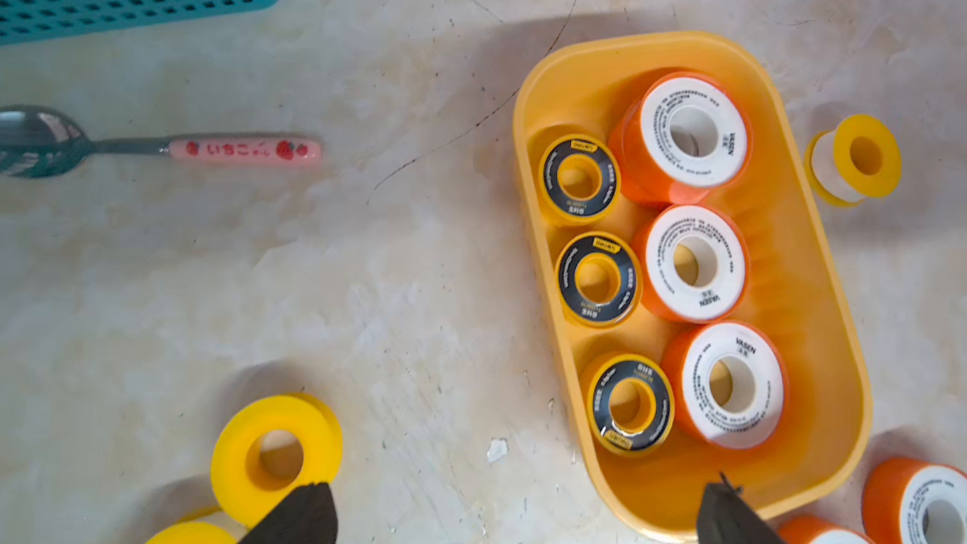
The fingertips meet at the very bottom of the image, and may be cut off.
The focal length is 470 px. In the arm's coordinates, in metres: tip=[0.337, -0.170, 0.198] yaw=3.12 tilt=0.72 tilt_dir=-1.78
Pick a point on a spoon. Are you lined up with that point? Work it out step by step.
Spoon: at (133, 146)
Where the gripper would land if lowered vertically: (453, 419)
Error right in the image ~ -0.182 m
Error up in the image ~ 0.141 m
Image right, in the arm's axes = (cos(yaw), sin(yaw)) = (cos(3.12), sin(3.12)) = (-1.000, 0.022)
Image up, in the arm's axes = (-sin(yaw), cos(yaw)) = (-0.022, -1.000)
Move = error right * image right + error up * image up = -0.182 * (-1.000, 0.022) + 0.141 * (-0.022, -1.000) = (0.179, -0.145) m
Goal = tip + move = (0.337, -0.170) + (0.179, -0.145) = (0.516, -0.315) m
Distance to move = sqrt(0.179**2 + (-0.145)**2) = 0.230 m
Lined up (within 0.02 m)? 0.230 >= 0.02, so no
